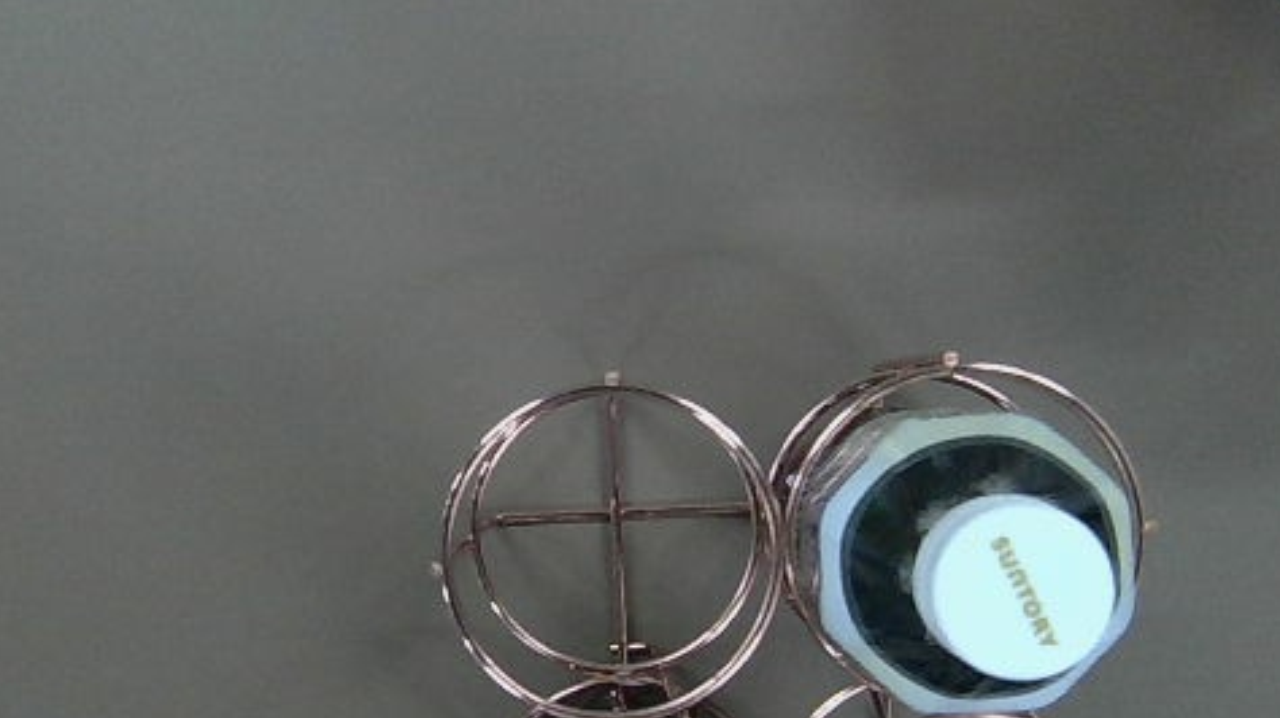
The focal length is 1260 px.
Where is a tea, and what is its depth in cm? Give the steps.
Location: (973, 554)
Edges: (965, 414), (965, 711)
Apparent size = 711 - 414 = 297 px
True size: about 6.7 cm
Depth = focal length * true size / apparent size = 1260 * 6.7 / 297 = 28.4 cm
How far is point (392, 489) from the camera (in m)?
0.44
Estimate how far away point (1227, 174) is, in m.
0.42
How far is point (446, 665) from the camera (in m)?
0.45
